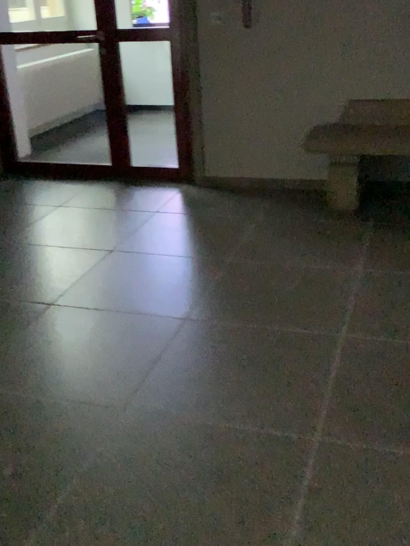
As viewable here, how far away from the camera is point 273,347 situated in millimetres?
2743

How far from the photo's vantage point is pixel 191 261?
3586mm

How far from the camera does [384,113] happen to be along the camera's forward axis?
4188mm

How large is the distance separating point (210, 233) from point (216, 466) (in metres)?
2.02

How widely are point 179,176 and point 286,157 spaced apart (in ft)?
2.78

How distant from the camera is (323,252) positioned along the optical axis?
3585 mm

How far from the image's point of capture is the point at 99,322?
3.03 meters

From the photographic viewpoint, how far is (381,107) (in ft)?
13.8

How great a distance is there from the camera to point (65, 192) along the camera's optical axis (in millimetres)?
4849

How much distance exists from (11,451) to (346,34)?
126 inches

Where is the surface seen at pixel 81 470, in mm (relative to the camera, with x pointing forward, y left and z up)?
(2132, 388, -616)

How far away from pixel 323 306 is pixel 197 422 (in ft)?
3.20

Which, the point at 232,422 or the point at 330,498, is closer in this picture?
the point at 330,498

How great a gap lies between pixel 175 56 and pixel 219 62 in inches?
13.5

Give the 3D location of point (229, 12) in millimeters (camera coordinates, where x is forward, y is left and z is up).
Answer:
(4315, -161, 1713)

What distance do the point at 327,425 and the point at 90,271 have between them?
67.8 inches

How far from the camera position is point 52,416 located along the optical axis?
7.87 ft

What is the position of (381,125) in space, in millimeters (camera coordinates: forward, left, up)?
(4096, -1086, 906)

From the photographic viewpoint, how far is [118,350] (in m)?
2.79
